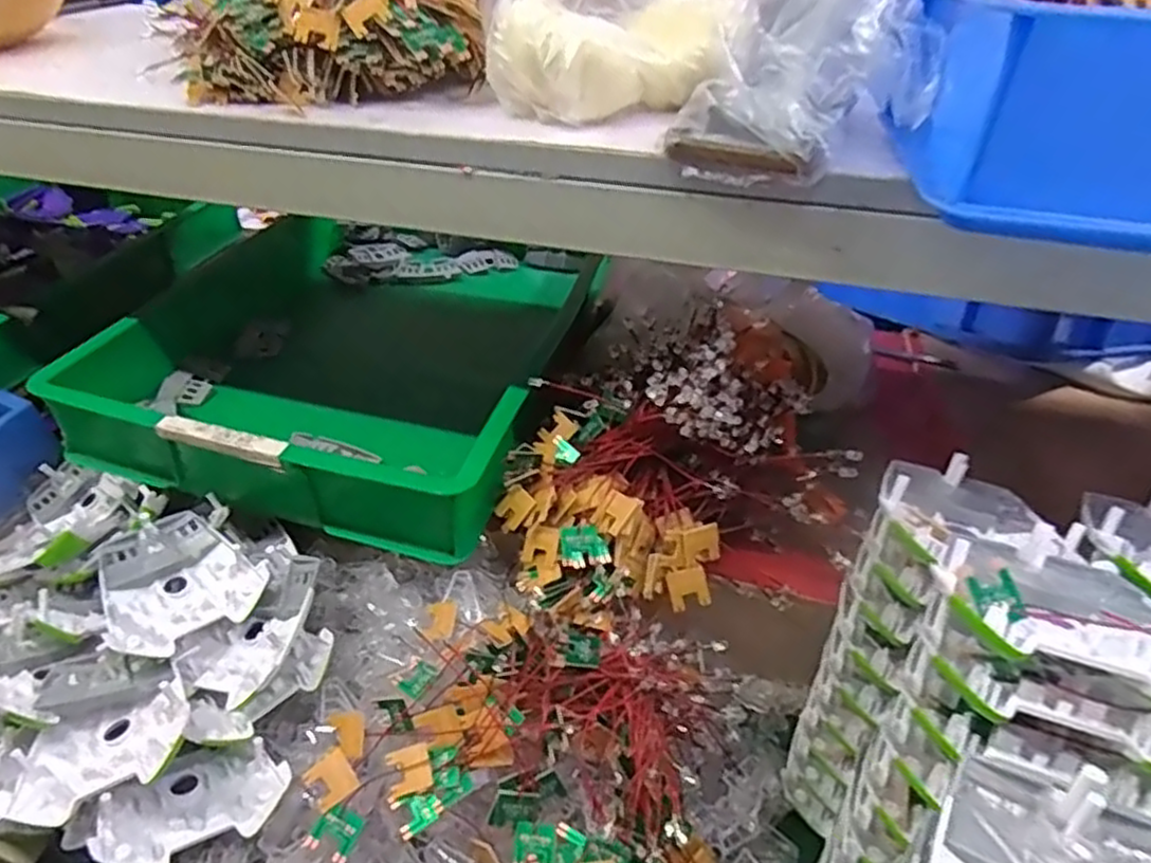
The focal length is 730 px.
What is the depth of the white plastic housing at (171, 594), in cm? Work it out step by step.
Edge pixels: (98, 580), (269, 580)
Physical size ≈ 11.9 cm
Size in the image = 269 − 98 = 171 px
Depth = focal length × physical size / size in the image = 730 × 11.9 / 171 = 50.8 cm
